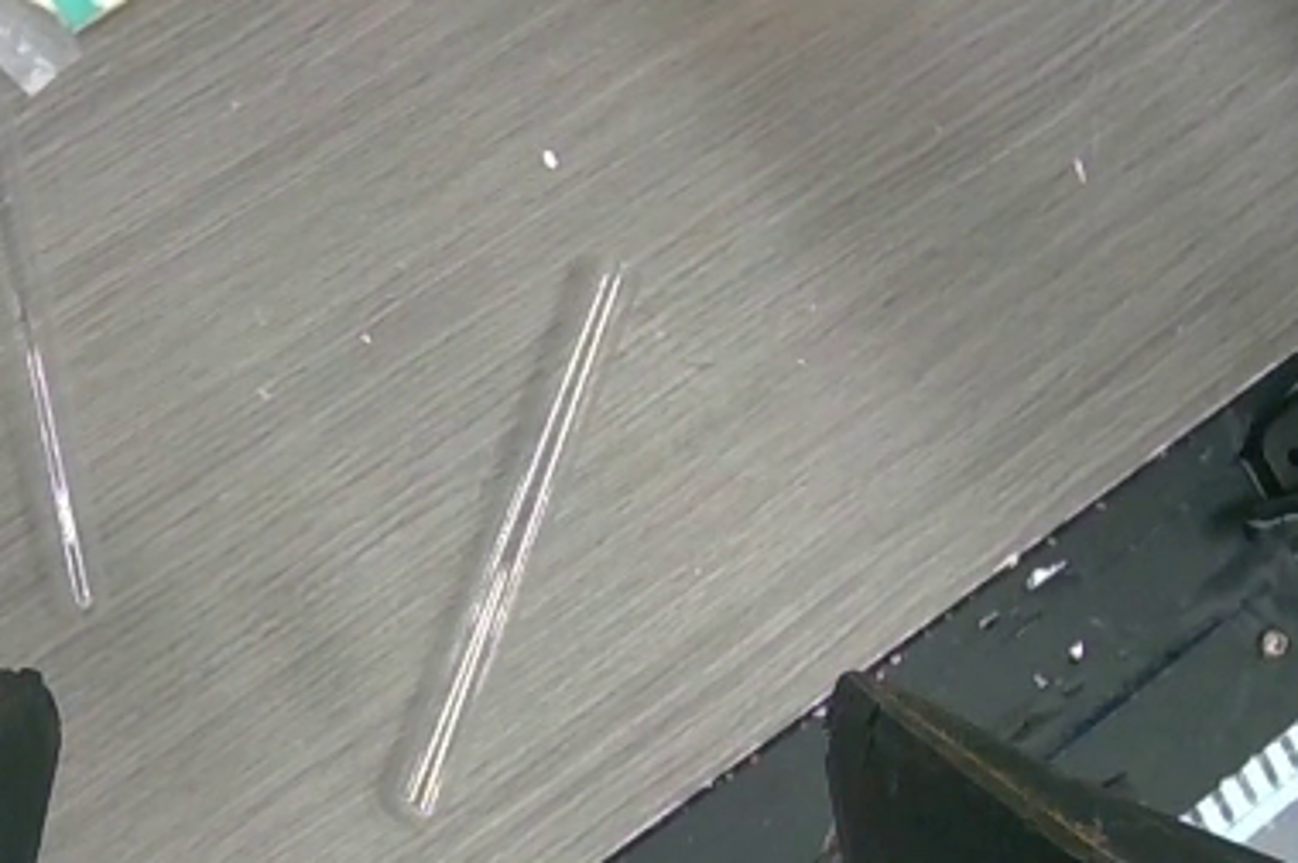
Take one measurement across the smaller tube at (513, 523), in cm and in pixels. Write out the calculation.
Physical size ≈ 18.1 cm
Opposite edges: (404, 816), (611, 261)
Apparent size = √((611 - 404)² + (816 - 261)²) = 592 px
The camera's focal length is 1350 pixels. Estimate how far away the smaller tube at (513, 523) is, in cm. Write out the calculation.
Depth = focal length × physical size / apparent size = 1350 × 18.1 / 592 = 41.3 cm
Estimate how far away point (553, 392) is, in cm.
41.3
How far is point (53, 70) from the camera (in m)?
0.381
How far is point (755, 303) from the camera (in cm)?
42.7
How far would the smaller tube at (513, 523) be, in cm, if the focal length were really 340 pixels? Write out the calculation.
Depth = focal length × physical size / apparent size = 340 × 18.1 / 592 = 10.4 cm
